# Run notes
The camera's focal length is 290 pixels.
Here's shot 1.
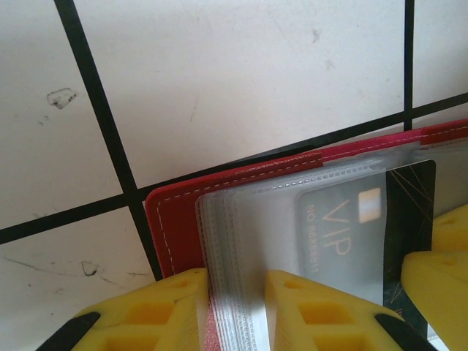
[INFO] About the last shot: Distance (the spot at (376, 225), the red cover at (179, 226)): 2.7 inches
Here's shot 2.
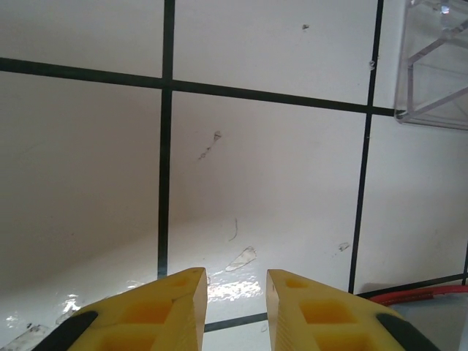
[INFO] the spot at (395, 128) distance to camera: 6.0 inches
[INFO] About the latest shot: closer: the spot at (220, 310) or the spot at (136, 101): the spot at (136, 101)
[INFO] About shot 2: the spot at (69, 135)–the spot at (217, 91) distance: 2.2 inches
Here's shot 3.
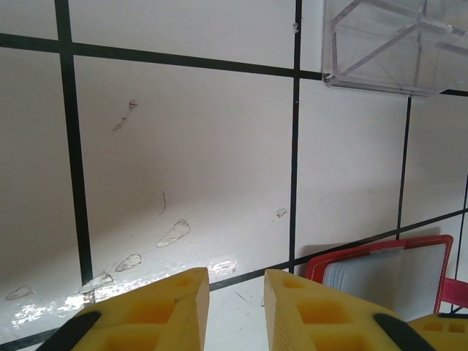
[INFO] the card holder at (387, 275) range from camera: 7.4 inches
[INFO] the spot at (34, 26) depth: 3.5 inches
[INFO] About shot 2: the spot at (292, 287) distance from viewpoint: 3.0 inches
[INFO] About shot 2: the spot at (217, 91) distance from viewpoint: 4.5 inches
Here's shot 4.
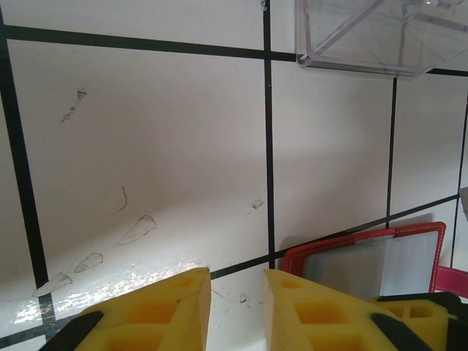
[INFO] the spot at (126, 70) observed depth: 4.1 inches
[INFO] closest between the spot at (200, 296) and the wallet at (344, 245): the spot at (200, 296)
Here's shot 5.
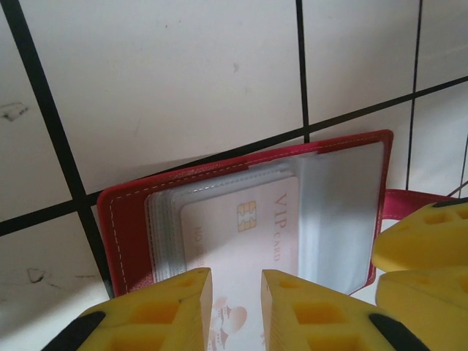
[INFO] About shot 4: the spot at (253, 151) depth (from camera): 5.4 inches
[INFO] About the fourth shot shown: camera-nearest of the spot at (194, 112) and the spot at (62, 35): the spot at (62, 35)
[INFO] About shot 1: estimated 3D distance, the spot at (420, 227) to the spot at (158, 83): 4.1 inches
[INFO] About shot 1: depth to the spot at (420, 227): 4.2 inches
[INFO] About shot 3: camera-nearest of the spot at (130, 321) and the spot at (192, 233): the spot at (130, 321)
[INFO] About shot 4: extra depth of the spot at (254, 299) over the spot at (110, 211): 1.6 inches
